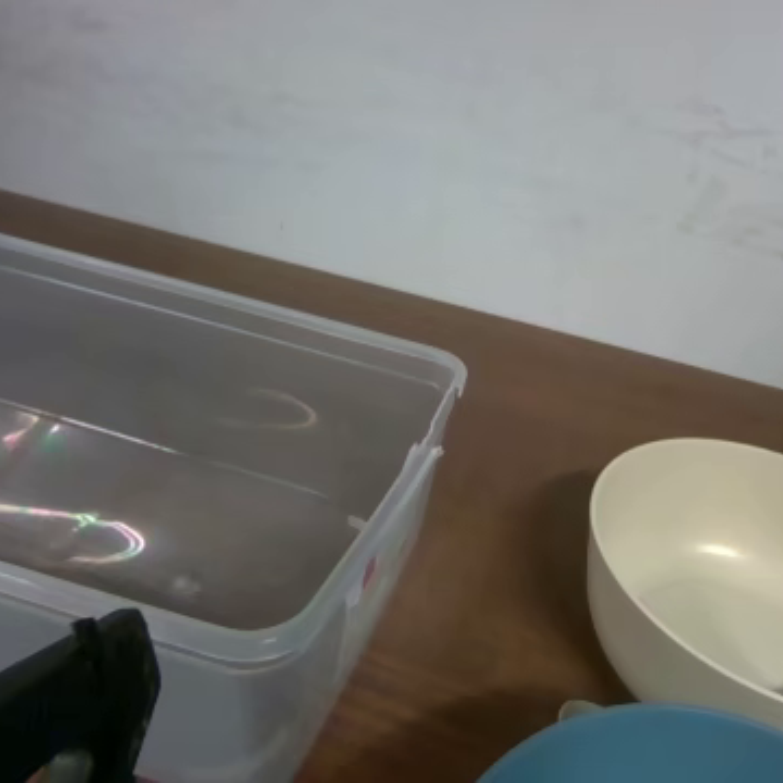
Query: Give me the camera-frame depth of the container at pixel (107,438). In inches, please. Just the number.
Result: 15.5
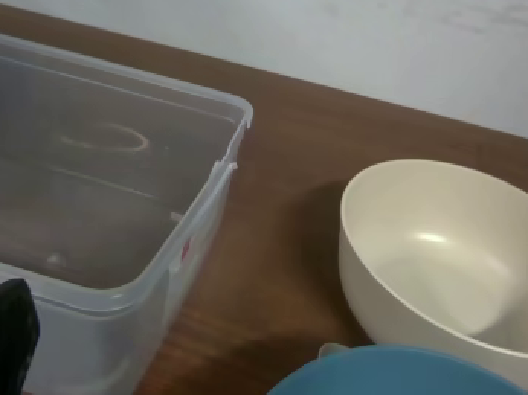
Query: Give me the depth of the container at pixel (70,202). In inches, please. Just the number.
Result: 14.3
